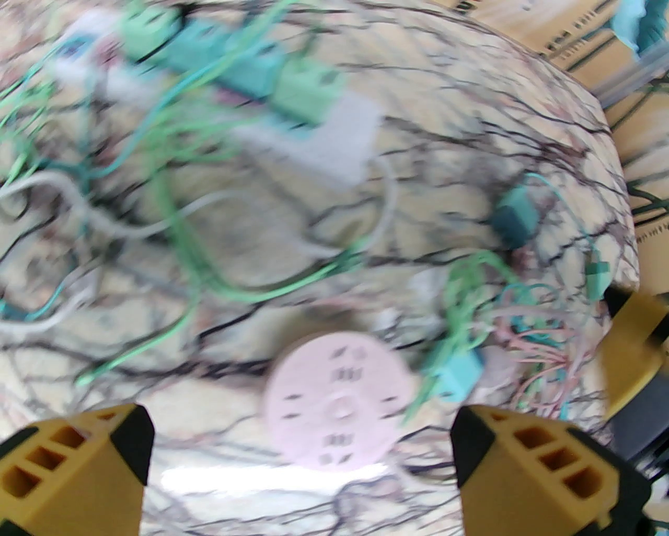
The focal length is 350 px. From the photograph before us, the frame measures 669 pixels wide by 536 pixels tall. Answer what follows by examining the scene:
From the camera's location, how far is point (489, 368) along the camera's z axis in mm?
241

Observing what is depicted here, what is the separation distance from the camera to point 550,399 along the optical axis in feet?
0.928

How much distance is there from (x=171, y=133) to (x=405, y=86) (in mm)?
221

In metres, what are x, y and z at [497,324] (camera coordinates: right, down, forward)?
(0.174, 0.060, 0.276)

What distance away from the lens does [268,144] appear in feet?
0.741

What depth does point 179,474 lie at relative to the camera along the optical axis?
20.2 centimetres

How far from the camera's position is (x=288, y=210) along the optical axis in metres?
0.252

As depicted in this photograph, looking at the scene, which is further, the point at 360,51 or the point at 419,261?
the point at 360,51

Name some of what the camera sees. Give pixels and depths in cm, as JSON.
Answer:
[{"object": "darker teal plug", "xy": [515, 217], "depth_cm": 27.1}, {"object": "socket", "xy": [339, 403], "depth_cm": 20.8}]

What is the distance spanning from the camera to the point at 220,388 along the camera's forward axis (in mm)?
221

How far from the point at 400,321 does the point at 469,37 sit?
15.00 inches

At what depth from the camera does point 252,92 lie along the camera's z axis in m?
0.215

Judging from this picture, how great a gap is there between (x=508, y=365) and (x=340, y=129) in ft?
0.748

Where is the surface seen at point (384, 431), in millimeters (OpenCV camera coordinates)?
(54, 117, 211)

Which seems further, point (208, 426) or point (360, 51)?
point (360, 51)

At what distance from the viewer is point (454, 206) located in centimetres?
28.7

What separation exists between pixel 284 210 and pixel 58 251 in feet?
0.575

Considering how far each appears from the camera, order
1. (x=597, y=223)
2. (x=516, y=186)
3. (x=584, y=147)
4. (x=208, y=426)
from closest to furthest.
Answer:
(x=208, y=426), (x=516, y=186), (x=597, y=223), (x=584, y=147)
